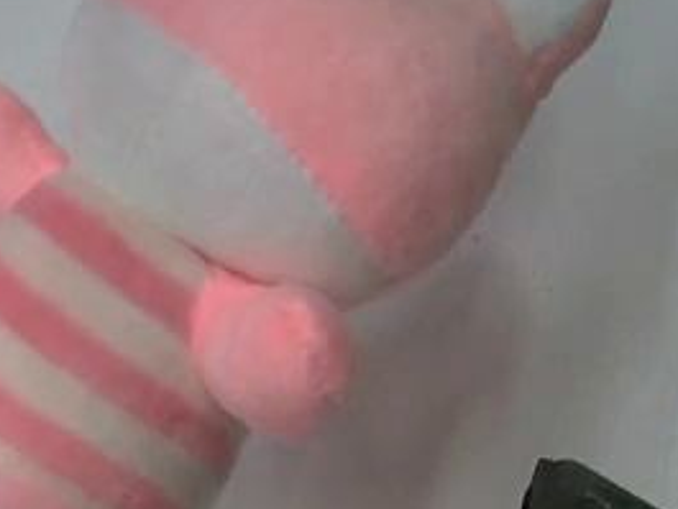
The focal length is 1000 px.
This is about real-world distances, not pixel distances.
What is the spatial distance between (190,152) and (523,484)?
0.156 m

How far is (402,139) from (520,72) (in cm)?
3.3

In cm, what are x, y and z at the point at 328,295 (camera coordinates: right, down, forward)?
(-0.2, 0.8, 18.7)

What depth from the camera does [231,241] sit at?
18.8 cm

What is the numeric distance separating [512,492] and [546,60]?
0.447 feet

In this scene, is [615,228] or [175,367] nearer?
[175,367]

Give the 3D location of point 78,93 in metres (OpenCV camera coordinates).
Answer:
(-0.053, -0.032, 0.205)

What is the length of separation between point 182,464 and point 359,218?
5.8 centimetres

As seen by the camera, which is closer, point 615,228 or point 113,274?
point 113,274

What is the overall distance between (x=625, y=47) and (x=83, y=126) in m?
0.218

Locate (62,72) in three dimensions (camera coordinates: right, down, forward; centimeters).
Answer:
(-5.8, -3.8, 21.1)

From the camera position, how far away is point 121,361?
187mm

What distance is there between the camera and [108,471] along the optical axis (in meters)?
0.183

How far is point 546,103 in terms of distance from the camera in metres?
0.354

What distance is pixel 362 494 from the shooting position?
301mm

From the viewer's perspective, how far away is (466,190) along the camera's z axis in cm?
19.1

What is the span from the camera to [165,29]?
0.189 meters

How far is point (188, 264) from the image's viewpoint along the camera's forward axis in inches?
7.62

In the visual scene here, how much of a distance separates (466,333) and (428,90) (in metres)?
0.148

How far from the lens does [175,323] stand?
0.190 m

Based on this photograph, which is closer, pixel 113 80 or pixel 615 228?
pixel 113 80
